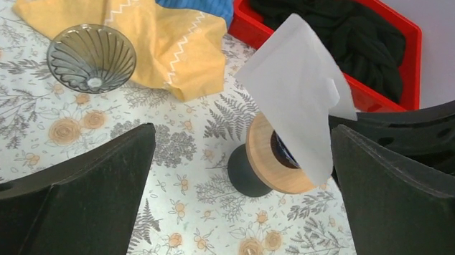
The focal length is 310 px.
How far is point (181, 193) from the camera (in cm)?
46.3
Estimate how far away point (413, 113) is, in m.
0.183
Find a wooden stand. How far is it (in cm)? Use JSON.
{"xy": [258, 174], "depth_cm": 37.2}
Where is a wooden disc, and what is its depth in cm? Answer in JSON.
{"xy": [288, 180], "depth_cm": 37.9}
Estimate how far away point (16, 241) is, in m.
0.061
